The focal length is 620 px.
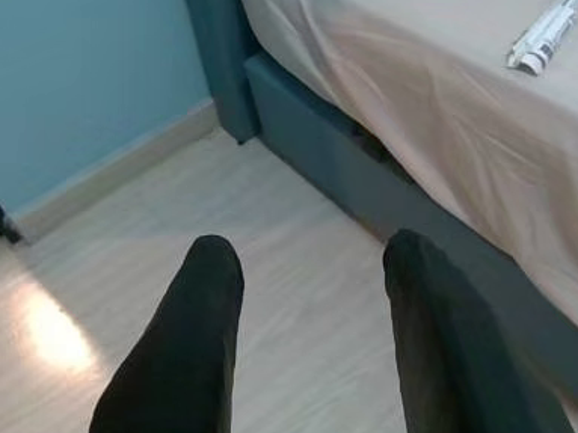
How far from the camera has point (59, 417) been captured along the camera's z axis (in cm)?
89.2

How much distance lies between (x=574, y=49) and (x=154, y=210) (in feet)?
2.444

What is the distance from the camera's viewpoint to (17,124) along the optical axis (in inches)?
37.16

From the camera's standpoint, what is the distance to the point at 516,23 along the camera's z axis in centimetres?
62.8

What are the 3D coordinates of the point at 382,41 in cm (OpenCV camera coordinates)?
(10.4, -19.5, 68.2)

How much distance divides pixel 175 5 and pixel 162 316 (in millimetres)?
988

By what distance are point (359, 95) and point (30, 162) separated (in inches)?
22.56

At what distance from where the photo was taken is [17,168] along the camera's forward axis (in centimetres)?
99.4

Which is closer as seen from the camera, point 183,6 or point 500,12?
point 500,12

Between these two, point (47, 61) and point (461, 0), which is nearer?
point (461, 0)

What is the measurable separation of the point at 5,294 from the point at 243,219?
16.70 inches

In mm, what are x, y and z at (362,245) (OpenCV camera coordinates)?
(118, 46, 1004)

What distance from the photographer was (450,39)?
2.077 feet

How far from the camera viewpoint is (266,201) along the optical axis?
42.81 inches

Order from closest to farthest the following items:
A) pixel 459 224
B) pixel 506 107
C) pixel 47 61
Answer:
pixel 506 107 → pixel 459 224 → pixel 47 61

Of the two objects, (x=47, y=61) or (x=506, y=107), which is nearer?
(x=506, y=107)

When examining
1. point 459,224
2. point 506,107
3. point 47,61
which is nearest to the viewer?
point 506,107

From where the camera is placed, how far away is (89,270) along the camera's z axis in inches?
40.96

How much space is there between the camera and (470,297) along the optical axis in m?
0.083

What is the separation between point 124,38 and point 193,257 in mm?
947

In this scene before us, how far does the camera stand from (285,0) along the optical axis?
797 millimetres

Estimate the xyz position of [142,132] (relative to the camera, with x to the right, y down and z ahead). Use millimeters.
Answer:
(-269, -155, 1117)

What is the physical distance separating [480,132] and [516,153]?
44 millimetres
